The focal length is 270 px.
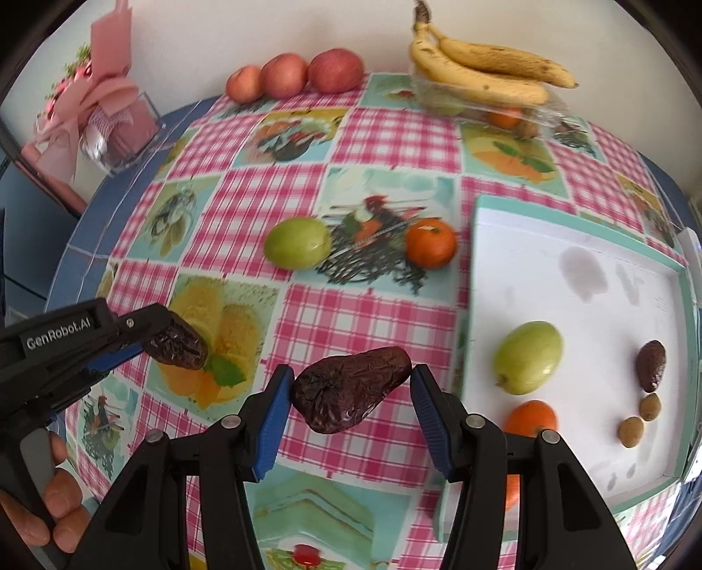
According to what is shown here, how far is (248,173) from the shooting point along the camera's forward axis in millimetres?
245

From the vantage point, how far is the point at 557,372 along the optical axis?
14.0cm

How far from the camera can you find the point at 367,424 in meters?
0.155

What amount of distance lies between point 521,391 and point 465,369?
1.46 inches

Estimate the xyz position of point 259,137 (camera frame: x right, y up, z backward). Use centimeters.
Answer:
(-10.7, 19.4, -26.3)

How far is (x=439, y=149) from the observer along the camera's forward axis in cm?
21.5

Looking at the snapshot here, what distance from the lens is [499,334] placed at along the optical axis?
157mm

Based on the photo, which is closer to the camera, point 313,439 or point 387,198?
point 313,439

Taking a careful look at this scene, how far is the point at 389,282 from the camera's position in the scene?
0.184m

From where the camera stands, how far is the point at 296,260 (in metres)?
0.175

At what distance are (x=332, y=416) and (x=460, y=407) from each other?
0.157 feet

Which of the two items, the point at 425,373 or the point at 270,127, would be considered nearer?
the point at 425,373

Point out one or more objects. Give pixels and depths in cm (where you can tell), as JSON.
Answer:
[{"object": "dark fruit", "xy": [651, 365]}, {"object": "white tray", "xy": [578, 281], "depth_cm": 15.7}]

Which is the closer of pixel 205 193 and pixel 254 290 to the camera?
pixel 254 290

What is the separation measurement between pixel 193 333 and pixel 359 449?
0.419ft

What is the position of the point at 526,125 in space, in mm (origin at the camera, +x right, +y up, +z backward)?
(194, 193, -200)

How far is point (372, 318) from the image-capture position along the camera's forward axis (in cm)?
17.7

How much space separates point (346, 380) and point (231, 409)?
0.115 metres
